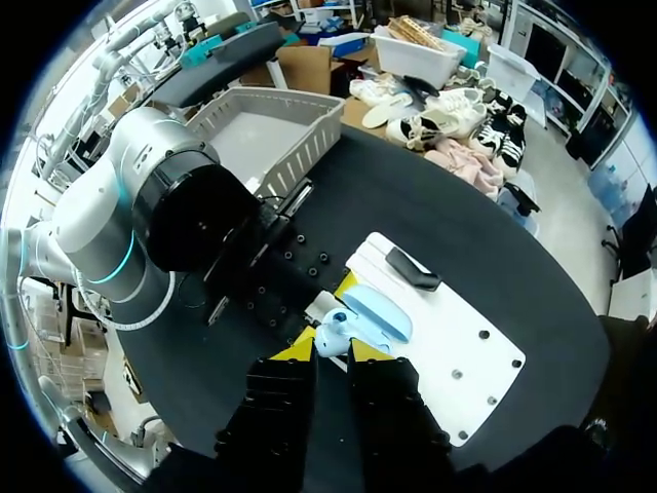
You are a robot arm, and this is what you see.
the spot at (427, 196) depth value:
0.29 metres
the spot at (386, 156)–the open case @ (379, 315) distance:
0.29 metres
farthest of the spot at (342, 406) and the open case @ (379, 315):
The spot at (342, 406)
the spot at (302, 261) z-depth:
0.14 metres
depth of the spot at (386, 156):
0.32 metres
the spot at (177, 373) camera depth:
0.26 metres
